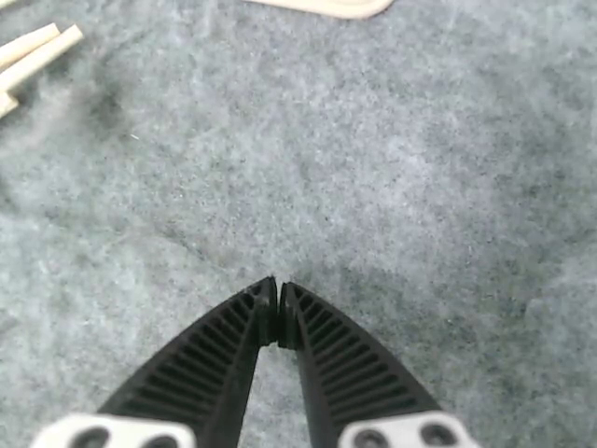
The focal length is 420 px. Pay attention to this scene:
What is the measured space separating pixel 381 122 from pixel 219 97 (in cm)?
5.9

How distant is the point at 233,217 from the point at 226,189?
10 mm

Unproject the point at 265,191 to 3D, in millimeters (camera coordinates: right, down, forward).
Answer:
(-15, -11, 147)

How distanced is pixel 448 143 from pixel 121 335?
129 mm

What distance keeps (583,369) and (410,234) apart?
68 mm

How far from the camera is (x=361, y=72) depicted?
0.502 ft

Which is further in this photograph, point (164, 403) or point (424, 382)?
point (424, 382)

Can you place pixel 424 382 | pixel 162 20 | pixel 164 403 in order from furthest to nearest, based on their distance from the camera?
pixel 162 20
pixel 424 382
pixel 164 403

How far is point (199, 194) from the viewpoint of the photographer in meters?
0.147

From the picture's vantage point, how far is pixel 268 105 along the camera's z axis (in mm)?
152

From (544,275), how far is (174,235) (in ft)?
0.408

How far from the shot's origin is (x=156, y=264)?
0.143 meters

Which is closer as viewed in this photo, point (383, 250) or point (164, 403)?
point (164, 403)

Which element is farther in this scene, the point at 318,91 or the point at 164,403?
the point at 318,91

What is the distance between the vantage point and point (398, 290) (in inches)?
5.52

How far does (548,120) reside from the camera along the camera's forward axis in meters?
0.148

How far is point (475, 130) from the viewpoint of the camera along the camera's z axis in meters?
0.149

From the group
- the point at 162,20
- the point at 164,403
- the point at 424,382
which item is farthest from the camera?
the point at 162,20

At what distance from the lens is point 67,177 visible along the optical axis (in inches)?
5.88

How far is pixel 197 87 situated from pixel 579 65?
138mm

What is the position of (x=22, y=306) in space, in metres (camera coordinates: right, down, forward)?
(-0.096, 0.028, 0.142)

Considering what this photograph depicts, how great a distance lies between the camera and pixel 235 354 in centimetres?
9.7

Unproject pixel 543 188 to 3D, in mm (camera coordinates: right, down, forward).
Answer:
(81, -12, 144)
